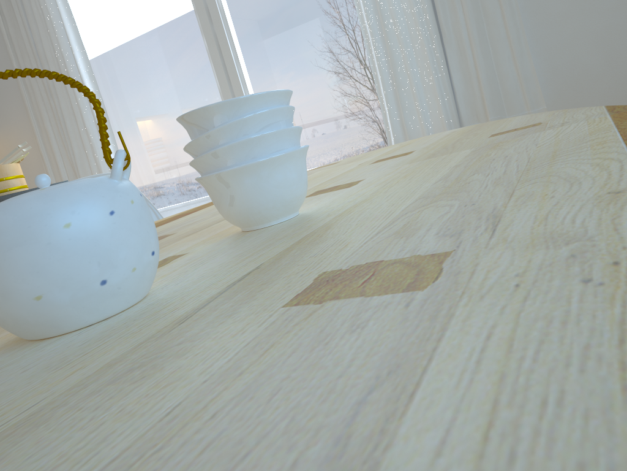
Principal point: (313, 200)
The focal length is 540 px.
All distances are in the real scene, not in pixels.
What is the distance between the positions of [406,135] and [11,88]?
310 cm

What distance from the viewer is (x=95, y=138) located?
3.74m

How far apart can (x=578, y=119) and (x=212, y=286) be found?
669 millimetres

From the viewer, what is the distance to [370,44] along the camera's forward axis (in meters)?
2.81

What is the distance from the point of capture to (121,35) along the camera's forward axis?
3655 millimetres

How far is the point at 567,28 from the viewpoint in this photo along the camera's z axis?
2441 mm

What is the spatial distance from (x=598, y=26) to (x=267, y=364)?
2.64 m

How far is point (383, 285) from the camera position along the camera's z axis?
0.30m

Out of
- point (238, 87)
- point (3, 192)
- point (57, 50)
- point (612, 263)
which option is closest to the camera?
point (612, 263)

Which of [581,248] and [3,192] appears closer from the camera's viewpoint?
[581,248]

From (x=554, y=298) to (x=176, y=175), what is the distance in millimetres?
3666

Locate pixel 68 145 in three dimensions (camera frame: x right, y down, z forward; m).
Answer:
(-1.72, -0.40, 3.82)

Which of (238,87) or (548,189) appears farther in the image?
(238,87)

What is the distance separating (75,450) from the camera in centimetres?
21

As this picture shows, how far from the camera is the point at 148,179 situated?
12.6 ft

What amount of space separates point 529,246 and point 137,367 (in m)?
0.22

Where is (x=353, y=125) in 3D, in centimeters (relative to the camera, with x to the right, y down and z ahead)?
(23, -43, 309)

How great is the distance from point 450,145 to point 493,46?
5.55 ft

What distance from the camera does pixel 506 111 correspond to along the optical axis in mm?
2549

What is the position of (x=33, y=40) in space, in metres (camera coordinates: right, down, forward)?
(-1.97, -1.13, 3.81)

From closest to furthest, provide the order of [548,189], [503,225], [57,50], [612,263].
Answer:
1. [612,263]
2. [503,225]
3. [548,189]
4. [57,50]

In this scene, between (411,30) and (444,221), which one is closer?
(444,221)

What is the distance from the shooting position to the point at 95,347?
1.15ft
